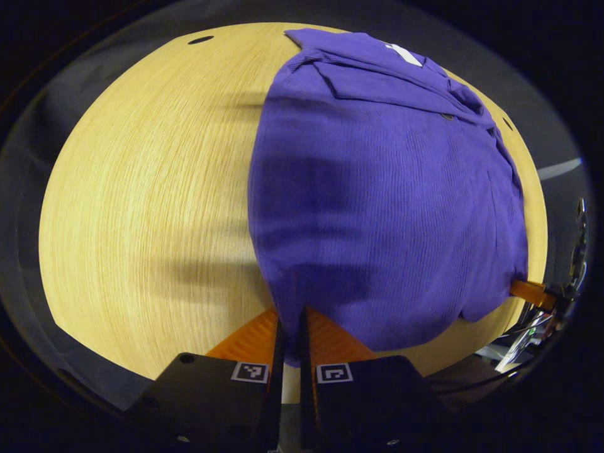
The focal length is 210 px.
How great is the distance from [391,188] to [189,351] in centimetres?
24.1

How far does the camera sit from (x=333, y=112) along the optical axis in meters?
0.166

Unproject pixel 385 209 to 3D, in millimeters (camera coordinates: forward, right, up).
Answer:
(154, 68, 16)

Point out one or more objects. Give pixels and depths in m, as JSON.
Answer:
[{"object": "garment", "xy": [384, 208], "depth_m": 0.154}, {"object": "counter", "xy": [139, 208], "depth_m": 0.139}]

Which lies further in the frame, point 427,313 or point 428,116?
point 428,116

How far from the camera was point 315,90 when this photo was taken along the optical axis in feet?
0.560

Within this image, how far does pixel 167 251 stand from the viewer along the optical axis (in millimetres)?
138

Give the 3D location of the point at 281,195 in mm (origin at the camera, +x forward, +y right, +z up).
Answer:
(147, -15, 26)

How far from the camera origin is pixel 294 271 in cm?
14.0

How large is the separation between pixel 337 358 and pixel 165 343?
0.518 ft

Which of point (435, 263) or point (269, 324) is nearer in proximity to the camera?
point (269, 324)

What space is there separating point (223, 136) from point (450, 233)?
240mm

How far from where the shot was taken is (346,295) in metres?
0.142

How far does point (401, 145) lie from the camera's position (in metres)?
0.167

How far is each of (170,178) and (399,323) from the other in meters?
0.249

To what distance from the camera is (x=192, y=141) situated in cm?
15.4

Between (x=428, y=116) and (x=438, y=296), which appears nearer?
(x=438, y=296)

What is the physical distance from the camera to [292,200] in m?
0.147
